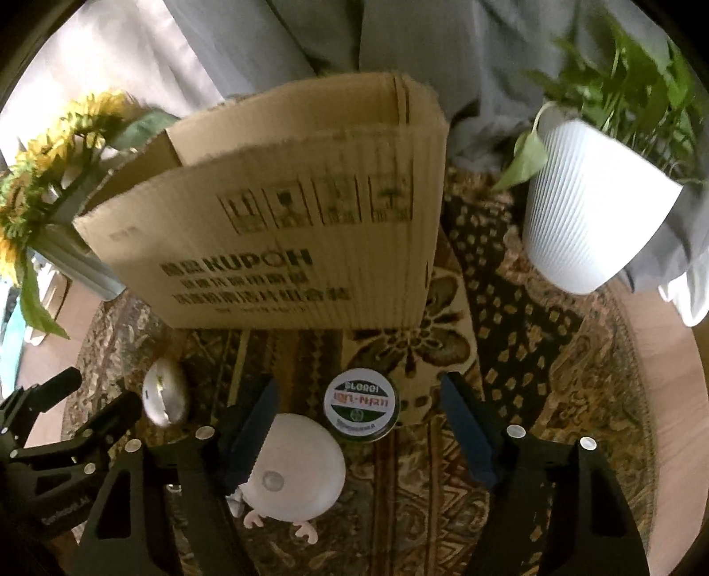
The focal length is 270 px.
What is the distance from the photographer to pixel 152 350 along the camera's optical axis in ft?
0.70

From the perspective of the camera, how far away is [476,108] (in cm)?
23.1

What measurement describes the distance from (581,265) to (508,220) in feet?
0.34

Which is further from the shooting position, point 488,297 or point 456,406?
point 488,297

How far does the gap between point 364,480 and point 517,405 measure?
0.12 m

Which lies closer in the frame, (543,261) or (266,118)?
(266,118)

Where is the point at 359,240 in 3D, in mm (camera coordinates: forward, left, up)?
(122, 0, 29)

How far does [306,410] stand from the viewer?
0.18 metres

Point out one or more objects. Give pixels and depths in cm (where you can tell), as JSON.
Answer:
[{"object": "green plant", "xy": [594, 208]}, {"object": "printed lid", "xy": [361, 403], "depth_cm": 15.9}]

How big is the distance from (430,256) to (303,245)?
0.208ft

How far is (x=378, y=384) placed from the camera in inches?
6.50

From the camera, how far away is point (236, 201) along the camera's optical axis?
102 millimetres

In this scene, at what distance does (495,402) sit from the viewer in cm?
16.4

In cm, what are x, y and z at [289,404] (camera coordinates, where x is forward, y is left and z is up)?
(18.1, 4.9, -7.1)

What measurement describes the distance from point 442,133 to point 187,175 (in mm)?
101

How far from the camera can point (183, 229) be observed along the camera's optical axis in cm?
11.4

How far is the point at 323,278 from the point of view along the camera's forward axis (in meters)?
0.15

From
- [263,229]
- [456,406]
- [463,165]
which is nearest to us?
[456,406]
